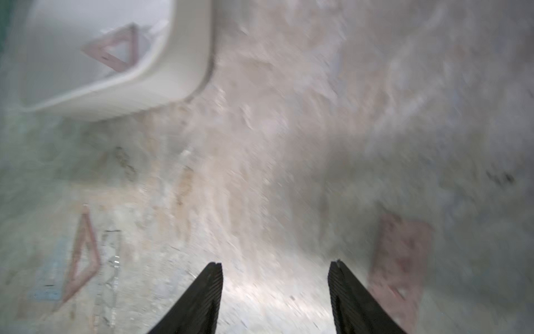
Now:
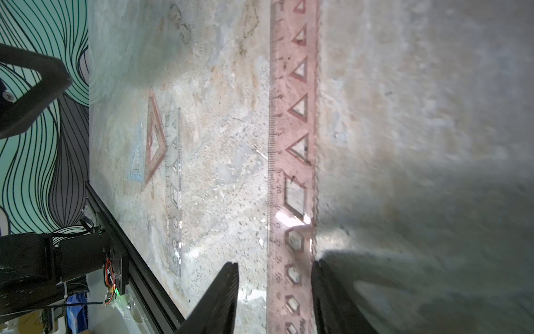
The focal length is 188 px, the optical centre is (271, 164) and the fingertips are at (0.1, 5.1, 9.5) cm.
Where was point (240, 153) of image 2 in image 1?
[177, 274]
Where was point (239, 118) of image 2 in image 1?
[176, 247]
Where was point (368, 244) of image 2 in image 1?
out of view
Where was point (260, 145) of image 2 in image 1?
[192, 269]
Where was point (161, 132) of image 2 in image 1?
[94, 249]
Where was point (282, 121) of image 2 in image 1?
[208, 255]
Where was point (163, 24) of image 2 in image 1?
[107, 157]
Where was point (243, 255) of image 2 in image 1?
out of view
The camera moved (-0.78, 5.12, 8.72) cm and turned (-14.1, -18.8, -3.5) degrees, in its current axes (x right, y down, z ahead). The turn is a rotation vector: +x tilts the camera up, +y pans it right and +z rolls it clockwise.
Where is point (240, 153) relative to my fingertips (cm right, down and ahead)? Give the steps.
Same point in image 1: (177, 274)
Lens distortion: small, but non-square pixels can throw off triangulation
Depth by eye ~ 12.7 cm
Right of the camera = (x - centre x) * depth / focal length = (240 - 271) * 12.7 / 188 = -2.1 cm
Down from the camera = (y - centre y) * depth / focal length = (153 - 164) * 12.7 / 188 = -0.7 cm
Offset = (right, down, depth) - fingertips = (-2.1, -0.7, 12.7) - (0.1, 5.1, 9.5) = (-2.2, -5.8, 3.2) cm
Between the fingers? no
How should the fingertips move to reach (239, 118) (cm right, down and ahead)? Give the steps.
Same point in image 1: (176, 247)
Lens distortion: small, but non-square pixels can throw off triangulation
Depth by eye ~ 12.5 cm
Right of the camera ~ -2.1 cm
Down from the camera ~ -2.9 cm
Offset = (right, down, depth) - fingertips = (-2.1, -2.9, 12.5) - (0.1, 5.1, 9.5) = (-2.2, -8.0, 3.0) cm
Between the fingers? no
